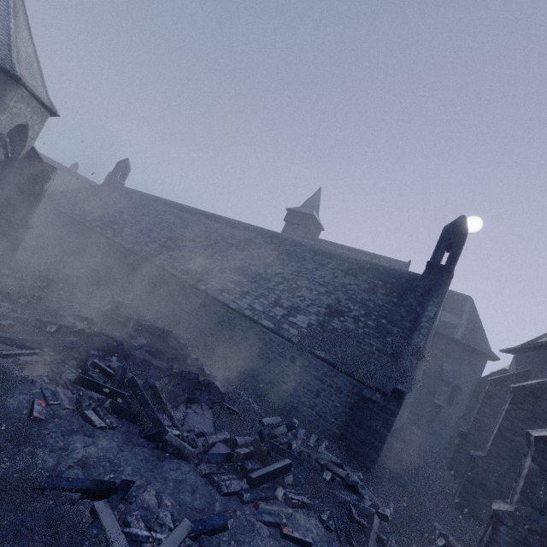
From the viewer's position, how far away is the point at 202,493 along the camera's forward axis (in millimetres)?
5570

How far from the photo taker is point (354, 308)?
45.1ft

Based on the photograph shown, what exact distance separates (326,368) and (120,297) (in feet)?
45.5

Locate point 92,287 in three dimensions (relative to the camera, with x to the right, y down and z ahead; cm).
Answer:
(-1086, 85, 1644)

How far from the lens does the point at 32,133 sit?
12133mm

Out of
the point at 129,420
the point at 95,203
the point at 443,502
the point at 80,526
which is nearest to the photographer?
the point at 80,526

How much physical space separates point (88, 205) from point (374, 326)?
3223cm

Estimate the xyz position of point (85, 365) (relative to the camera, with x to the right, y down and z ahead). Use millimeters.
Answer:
(-5136, 2516, 7488)

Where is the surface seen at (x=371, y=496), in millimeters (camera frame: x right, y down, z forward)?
(2714, 6175, 7586)

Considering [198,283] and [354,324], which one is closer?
[354,324]

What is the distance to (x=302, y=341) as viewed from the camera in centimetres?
1147

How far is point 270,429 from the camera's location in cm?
868

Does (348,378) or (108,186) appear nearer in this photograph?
(348,378)

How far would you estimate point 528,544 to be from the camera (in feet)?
18.8

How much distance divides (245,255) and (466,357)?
1941 centimetres

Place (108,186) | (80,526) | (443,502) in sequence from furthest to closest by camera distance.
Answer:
(108,186) > (443,502) > (80,526)

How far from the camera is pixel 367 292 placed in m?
14.9

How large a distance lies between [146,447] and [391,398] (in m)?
7.65

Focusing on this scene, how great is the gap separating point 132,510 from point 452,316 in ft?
85.1

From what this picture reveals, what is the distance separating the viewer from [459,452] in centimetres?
1304

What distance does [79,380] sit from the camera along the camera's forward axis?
6.93 meters

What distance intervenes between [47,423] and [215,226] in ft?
66.3

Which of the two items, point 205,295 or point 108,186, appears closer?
point 205,295
